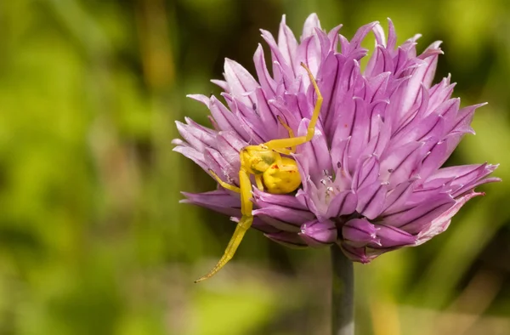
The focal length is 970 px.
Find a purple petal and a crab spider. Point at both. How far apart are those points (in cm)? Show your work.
Purple petal: at (420, 214), depth ~ 9.3 cm
Crab spider: at (266, 175), depth ~ 9.4 cm
Offset across the image ~ 1.5 cm
Depth offset = 9.4 - 9.3 = 0.1 cm
Straight-line distance = sqrt(offset across the image**2 + depth offset**2) = sqrt(1.5**2 + 0.1**2) = 1.5 cm
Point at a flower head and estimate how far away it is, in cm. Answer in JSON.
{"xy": [348, 142], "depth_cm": 9.4}
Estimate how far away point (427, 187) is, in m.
0.094
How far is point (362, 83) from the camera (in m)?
0.094
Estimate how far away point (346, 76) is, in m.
0.095
